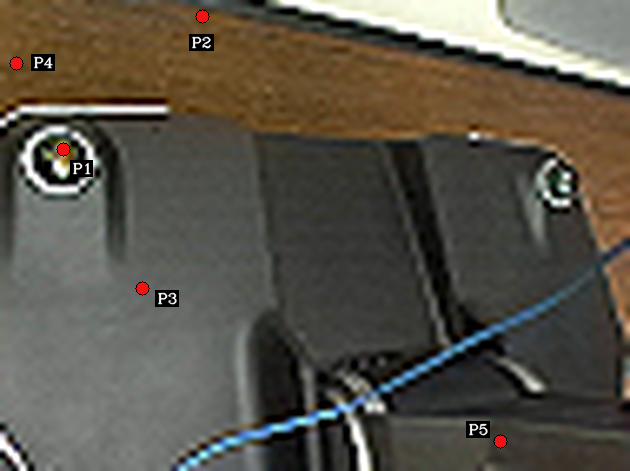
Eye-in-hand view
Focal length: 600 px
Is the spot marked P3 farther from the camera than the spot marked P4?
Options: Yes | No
No
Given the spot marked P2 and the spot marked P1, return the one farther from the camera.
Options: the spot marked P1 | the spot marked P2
the spot marked P2
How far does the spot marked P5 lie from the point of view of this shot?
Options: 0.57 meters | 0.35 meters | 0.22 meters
0.35 meters
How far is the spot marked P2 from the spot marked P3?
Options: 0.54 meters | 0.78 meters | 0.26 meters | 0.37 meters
0.54 meters
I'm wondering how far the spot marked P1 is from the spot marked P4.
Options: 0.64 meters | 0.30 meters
0.30 meters
